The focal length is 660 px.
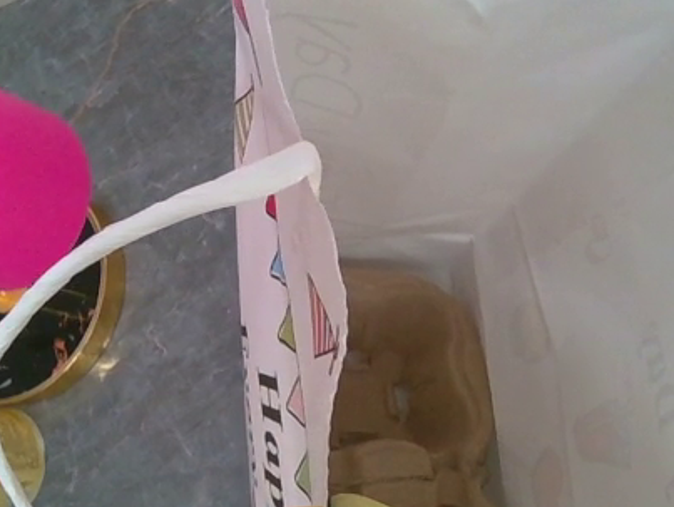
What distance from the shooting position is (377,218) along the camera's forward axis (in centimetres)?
26.0

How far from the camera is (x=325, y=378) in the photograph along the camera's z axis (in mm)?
93

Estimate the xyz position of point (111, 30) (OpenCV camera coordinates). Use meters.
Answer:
(-0.166, -0.163, 0.490)

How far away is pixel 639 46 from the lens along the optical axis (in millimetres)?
155

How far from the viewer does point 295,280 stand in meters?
0.11

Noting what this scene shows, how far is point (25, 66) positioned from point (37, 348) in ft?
0.75

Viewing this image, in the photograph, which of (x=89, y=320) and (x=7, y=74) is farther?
(x=7, y=74)

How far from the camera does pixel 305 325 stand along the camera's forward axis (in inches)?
4.06

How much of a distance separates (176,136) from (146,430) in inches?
7.67

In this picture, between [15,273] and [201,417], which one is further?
[201,417]

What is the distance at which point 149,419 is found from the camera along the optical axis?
402 millimetres

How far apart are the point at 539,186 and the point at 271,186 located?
0.15 m

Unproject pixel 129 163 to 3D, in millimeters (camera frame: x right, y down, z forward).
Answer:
(-143, -62, 455)

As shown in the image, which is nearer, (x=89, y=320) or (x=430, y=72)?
(x=430, y=72)

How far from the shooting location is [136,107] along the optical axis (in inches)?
18.28

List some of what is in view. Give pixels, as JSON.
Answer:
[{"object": "bag", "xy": [641, 305]}]

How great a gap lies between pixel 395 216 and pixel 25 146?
5.73 inches

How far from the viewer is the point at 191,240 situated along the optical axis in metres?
0.42
